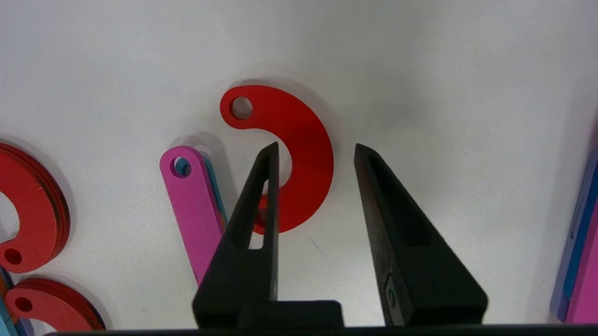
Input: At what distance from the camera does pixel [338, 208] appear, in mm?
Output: I'd say 141 millimeters.
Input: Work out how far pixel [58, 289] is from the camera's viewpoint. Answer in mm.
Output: Depth: 164 millimeters.
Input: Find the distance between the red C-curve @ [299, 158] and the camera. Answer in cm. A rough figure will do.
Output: 13 centimeters.
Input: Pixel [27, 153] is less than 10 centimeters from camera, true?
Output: No
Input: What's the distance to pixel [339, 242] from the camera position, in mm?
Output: 146 millimeters from the camera.
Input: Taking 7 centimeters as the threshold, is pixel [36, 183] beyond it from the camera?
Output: Yes
